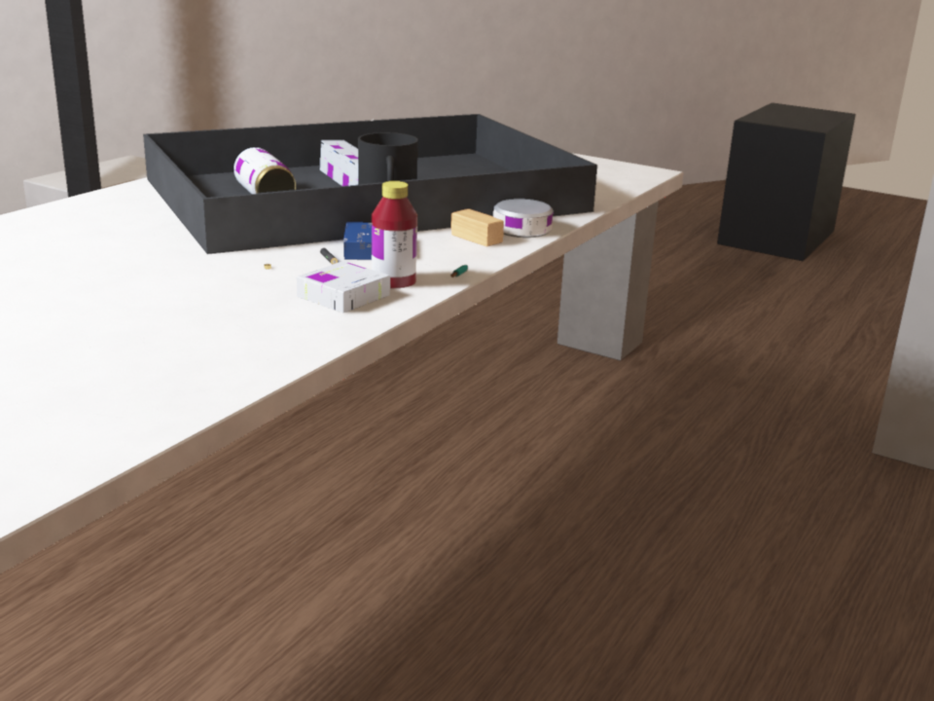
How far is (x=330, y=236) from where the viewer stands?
1441 mm

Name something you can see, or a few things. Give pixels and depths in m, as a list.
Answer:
- can [524, 217]: 1.475 m
- block [477, 228]: 1.447 m

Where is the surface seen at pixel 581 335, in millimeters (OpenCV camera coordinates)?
(374, -49, 3423)

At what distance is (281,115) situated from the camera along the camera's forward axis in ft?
14.085

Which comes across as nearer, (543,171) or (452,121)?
(543,171)

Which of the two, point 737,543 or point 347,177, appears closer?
point 347,177

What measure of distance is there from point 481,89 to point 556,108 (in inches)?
16.95

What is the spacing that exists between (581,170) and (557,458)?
4.349 feet

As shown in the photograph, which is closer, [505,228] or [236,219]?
[236,219]

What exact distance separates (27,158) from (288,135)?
2.521m

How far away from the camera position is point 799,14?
5.432m

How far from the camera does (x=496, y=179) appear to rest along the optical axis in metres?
1.525

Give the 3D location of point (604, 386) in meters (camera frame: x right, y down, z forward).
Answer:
(0.421, 0.109, 3.204)

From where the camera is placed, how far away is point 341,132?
1.809 meters

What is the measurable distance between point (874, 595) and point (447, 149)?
1343 mm

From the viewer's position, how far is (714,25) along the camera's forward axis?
204.51 inches

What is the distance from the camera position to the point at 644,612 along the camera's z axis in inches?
86.57

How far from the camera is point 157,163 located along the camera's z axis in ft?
5.232
